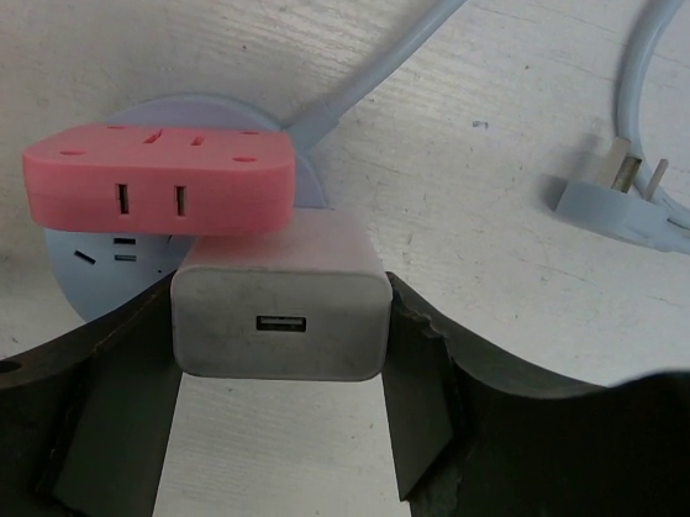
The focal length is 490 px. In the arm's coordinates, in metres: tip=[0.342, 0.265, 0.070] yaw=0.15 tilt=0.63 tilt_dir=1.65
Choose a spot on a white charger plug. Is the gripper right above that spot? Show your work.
White charger plug: pixel (282, 339)
Spot straight below the gripper: (284, 283)
Gap right in the picture ~ 0.000 m
Gap up in the picture ~ -0.003 m
Picture right, in the arm's axes = (cos(yaw), sin(yaw)) = (cos(0.15), sin(0.15)) = (0.989, 0.149)
Picture up, in the arm's axes = (-sin(yaw), cos(yaw)) = (-0.149, 0.989)
Move = gap right * picture right + gap up * picture up = 0.000 * (0.989, 0.149) + (-0.003) * (-0.149, 0.989) = (0.000, -0.003) m
New position = tip + move = (0.342, 0.265) + (0.000, -0.003) = (0.342, 0.262) m
Distance to move = sqrt(0.000**2 + (-0.003)**2) = 0.003 m
Lined up (within 0.02 m)? 0.003 < 0.02, so yes
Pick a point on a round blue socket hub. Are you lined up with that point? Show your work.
Round blue socket hub: pixel (96, 265)
Spot straight below the gripper: (284, 283)
Gap right in the picture ~ -0.066 m
Gap up in the picture ~ -0.003 m
Picture right, in the arm's axes = (cos(yaw), sin(yaw)) = (cos(0.15), sin(0.15)) = (0.989, 0.149)
Picture up, in the arm's axes = (-sin(yaw), cos(yaw)) = (-0.149, 0.989)
Move = gap right * picture right + gap up * picture up = -0.066 * (0.989, 0.149) + (-0.003) * (-0.149, 0.989) = (-0.065, -0.013) m
New position = tip + move = (0.342, 0.265) + (-0.065, -0.013) = (0.277, 0.252) m
Distance to move = sqrt((-0.065)**2 + (-0.013)**2) = 0.066 m
Lined up (within 0.02 m)? 0.066 >= 0.02, so no
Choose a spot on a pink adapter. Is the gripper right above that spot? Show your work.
Pink adapter: pixel (158, 173)
Spot straight below the gripper: (284, 283)
Gap right in the picture ~ -0.029 m
Gap up in the picture ~ 0.039 m
Picture right, in the arm's axes = (cos(yaw), sin(yaw)) = (cos(0.15), sin(0.15)) = (0.989, 0.149)
Picture up, in the arm's axes = (-sin(yaw), cos(yaw)) = (-0.149, 0.989)
Move = gap right * picture right + gap up * picture up = -0.029 * (0.989, 0.149) + 0.039 * (-0.149, 0.989) = (-0.034, 0.034) m
New position = tip + move = (0.342, 0.265) + (-0.034, 0.034) = (0.308, 0.299) m
Distance to move = sqrt((-0.034)**2 + 0.034**2) = 0.048 m
Lined up (within 0.02 m)? 0.048 >= 0.02, so no
